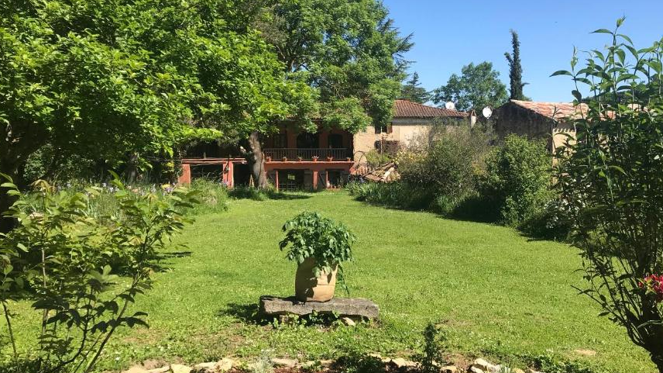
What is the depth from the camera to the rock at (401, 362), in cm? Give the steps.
Edges: (389, 362), (416, 363)
Actual size across the line of sight ≈ 22.7 cm
Size in pixels = √((416 − 389)² + (363 − 362)²) = 27 px
Focal length ≈ 480 px
Depth = focal length × actual size ÷ size in pixels = 480 × 22.7 ÷ 27 = 403.6 cm
